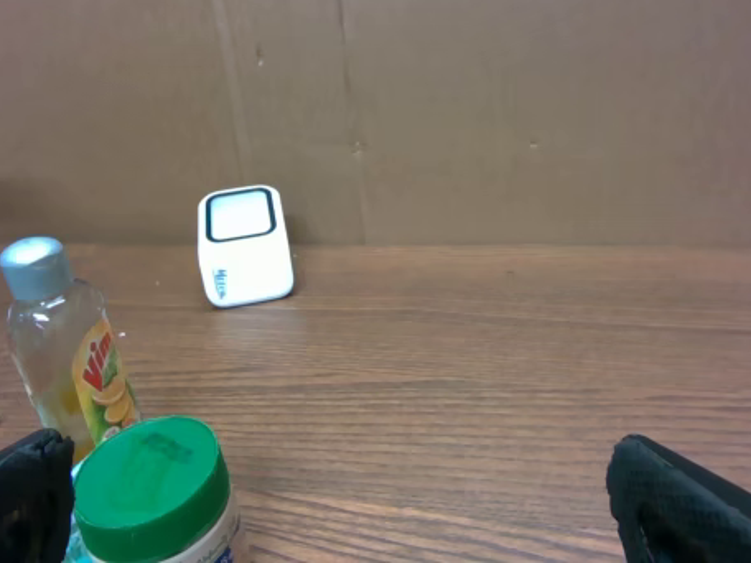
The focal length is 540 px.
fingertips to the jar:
left: 0.086 m, down: 0.112 m, forward: 0.095 m
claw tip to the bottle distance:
0.251 m
